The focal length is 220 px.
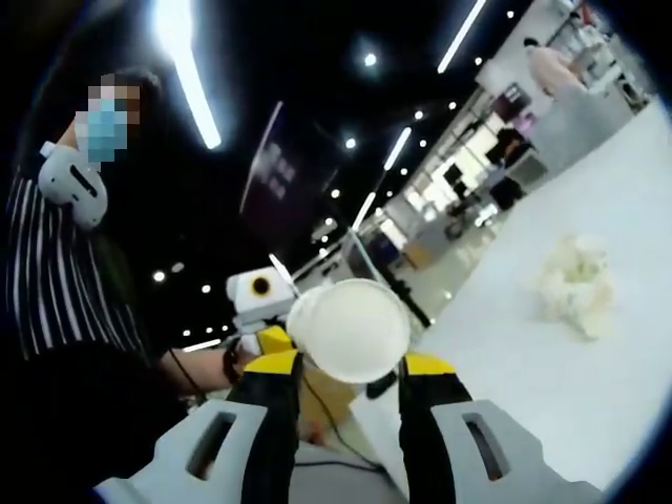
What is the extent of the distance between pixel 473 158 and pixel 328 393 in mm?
5285

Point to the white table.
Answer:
(545, 399)

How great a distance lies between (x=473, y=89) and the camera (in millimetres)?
3521

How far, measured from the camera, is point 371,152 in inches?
159.94

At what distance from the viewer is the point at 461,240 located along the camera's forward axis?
4.657m

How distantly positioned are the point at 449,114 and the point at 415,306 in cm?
542.6

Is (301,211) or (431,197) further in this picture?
(431,197)

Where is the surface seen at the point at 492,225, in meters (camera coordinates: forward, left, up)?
(3.779, -2.935, 0.611)

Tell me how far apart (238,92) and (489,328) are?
100.20 inches

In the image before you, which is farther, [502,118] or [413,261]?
[413,261]

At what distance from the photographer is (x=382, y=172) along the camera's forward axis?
15.552 feet

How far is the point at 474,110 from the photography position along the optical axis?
12.401 ft

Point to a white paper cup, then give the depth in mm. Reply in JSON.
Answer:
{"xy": [353, 329], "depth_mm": 98}

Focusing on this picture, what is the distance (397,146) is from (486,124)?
2.311 metres

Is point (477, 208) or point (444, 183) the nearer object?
point (477, 208)

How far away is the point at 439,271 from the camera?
4.243m

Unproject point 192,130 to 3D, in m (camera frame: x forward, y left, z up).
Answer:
(1.572, 1.554, 1.255)

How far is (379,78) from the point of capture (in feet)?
8.263

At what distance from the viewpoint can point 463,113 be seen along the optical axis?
3.998m
